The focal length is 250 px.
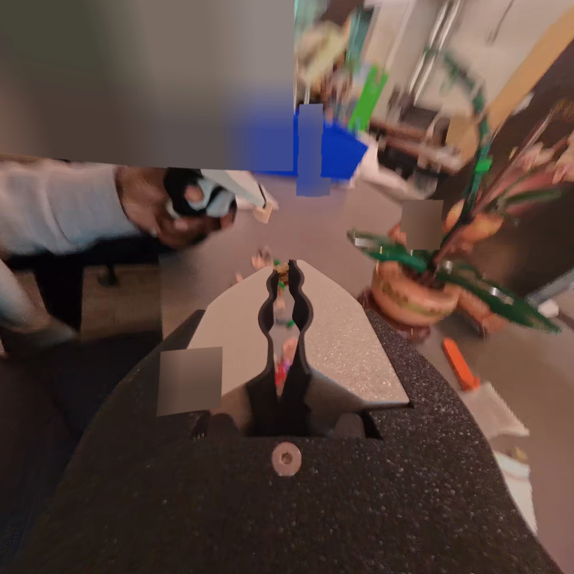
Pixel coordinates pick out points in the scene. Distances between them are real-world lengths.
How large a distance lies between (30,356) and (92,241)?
0.155 metres

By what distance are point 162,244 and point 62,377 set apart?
7.24 inches

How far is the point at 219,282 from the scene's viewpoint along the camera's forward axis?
0.888 ft

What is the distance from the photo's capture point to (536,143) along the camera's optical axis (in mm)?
294

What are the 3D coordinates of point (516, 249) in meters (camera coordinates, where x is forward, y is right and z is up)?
(0.273, 0.254, 0.042)

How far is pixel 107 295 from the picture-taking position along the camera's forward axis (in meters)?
1.065

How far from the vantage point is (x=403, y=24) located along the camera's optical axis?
4.499m

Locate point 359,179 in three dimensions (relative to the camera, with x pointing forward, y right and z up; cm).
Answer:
(73.2, 21.6, 31.8)

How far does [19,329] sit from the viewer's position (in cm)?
27.6

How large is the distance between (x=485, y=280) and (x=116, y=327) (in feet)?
3.722

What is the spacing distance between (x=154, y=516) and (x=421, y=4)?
6.937 metres

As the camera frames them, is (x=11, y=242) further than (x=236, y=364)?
Yes

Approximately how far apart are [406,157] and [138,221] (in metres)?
2.474

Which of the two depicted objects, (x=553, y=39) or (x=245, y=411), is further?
(x=553, y=39)

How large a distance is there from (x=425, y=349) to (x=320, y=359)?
9.79 inches

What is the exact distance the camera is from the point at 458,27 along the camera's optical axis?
13.902 ft

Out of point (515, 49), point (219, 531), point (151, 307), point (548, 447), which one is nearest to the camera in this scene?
point (219, 531)

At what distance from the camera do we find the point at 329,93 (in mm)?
1026

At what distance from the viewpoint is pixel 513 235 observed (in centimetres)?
27.9

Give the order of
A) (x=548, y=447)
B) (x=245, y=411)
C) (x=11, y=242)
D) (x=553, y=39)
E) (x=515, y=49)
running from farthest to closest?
1. (x=515, y=49)
2. (x=553, y=39)
3. (x=11, y=242)
4. (x=548, y=447)
5. (x=245, y=411)

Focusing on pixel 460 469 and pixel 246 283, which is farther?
pixel 246 283

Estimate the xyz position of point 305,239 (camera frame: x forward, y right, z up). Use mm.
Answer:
(390, 30, 76)

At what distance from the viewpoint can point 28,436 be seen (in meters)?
0.207
